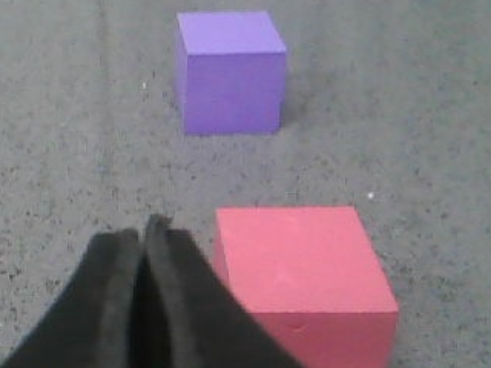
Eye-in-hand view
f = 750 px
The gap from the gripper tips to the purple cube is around 34 centimeters.
